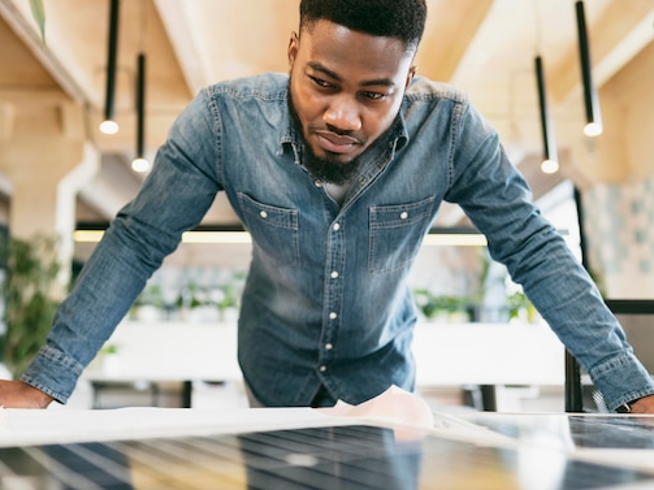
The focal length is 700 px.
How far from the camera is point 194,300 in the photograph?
474 centimetres

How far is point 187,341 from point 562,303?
3490mm

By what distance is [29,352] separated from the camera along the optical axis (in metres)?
5.20

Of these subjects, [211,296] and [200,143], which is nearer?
[200,143]

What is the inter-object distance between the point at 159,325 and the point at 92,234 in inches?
58.0

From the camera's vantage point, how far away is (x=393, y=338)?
1.28m

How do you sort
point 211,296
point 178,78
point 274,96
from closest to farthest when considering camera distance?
point 274,96 < point 211,296 < point 178,78

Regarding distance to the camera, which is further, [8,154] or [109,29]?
[8,154]

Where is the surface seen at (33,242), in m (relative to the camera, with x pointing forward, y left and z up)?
(5.49, 2.28, 0.02)

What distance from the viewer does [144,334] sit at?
173 inches

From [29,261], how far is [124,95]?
1.72 meters

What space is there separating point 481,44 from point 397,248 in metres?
4.08

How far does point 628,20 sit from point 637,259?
199 centimetres

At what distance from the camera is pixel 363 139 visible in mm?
1036

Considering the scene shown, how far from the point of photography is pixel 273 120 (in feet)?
3.82

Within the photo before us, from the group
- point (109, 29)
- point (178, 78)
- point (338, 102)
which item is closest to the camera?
point (338, 102)

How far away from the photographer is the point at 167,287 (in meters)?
12.1

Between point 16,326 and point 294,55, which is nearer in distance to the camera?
point 294,55

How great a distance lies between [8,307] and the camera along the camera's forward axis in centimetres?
529

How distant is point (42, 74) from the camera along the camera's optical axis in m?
5.93

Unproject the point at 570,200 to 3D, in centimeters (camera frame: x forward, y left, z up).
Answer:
(816, -288, 52)

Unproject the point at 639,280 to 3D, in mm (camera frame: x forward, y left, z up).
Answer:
(5558, -2521, -284)

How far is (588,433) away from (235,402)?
174 inches
